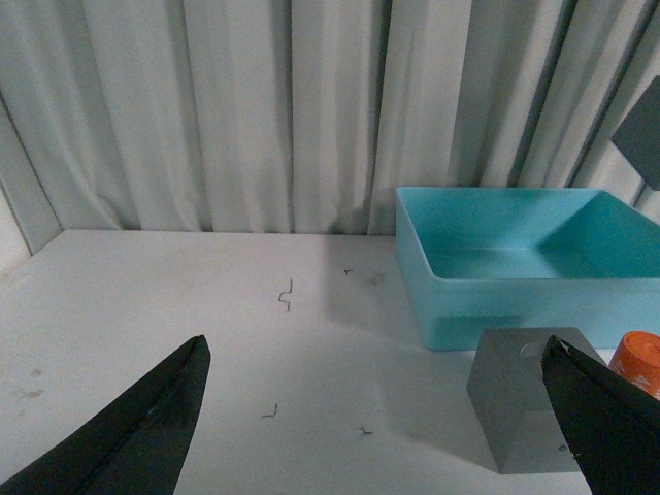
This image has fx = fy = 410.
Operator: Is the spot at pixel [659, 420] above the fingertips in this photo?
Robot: no
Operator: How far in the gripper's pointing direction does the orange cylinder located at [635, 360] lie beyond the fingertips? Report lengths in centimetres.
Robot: 17.4 centimetres
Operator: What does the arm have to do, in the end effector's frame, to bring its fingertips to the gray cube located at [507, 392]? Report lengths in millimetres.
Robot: right: 130 millimetres / down: 183 millimetres / forward: 143 millimetres
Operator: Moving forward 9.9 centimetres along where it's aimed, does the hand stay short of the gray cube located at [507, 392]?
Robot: yes
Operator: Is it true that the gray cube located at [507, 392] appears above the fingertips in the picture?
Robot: no
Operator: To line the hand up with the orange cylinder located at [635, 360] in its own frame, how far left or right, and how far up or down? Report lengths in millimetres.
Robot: right: 249 millimetres / down: 180 millimetres
